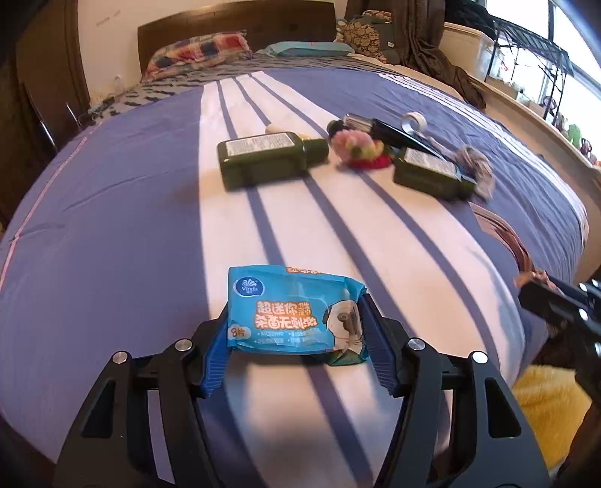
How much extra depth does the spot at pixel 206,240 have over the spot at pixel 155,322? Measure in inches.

1.7 inches

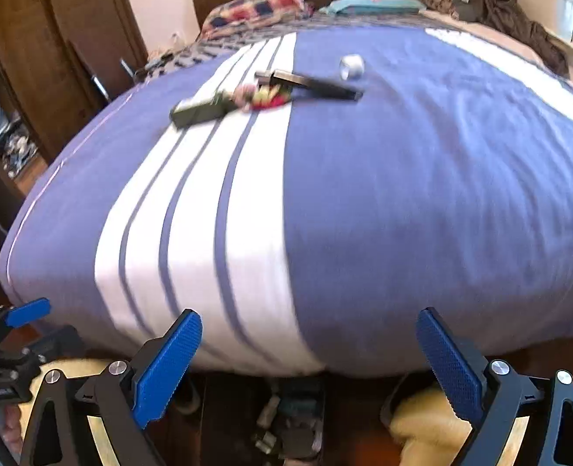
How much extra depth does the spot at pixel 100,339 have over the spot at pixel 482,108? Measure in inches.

1.6 inches

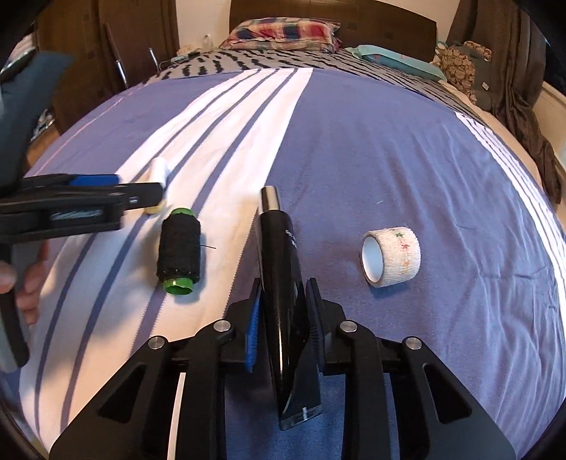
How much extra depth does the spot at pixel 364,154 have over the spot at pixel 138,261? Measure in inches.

3.0 inches

